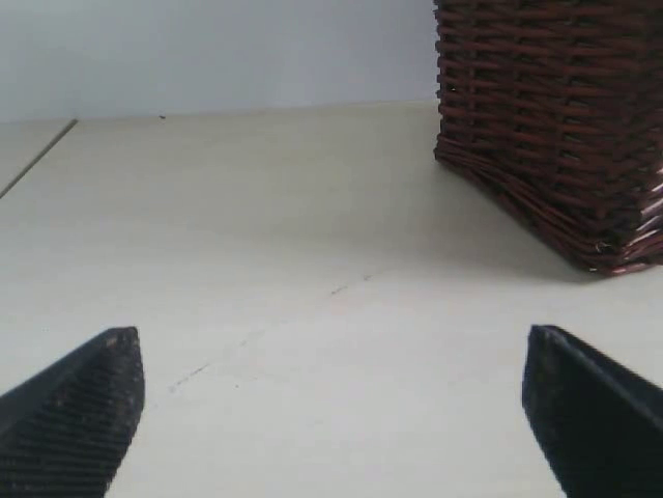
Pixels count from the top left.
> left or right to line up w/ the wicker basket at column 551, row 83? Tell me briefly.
Right, I think.
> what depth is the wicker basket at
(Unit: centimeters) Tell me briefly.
Roughly 37.8 cm.
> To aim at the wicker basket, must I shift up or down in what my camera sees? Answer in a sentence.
I'd say up.
